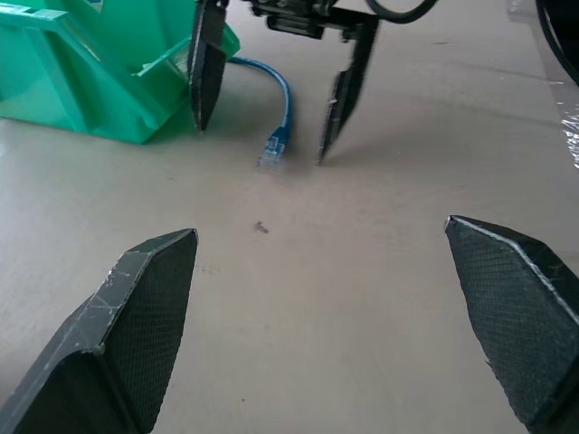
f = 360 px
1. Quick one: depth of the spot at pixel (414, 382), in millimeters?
123 millimeters
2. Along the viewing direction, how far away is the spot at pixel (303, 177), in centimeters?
20.1 centimeters
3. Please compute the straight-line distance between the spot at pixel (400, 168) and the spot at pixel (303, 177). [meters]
0.056 meters
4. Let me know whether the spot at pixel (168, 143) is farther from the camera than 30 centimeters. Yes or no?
No
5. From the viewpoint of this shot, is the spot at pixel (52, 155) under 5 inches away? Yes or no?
No
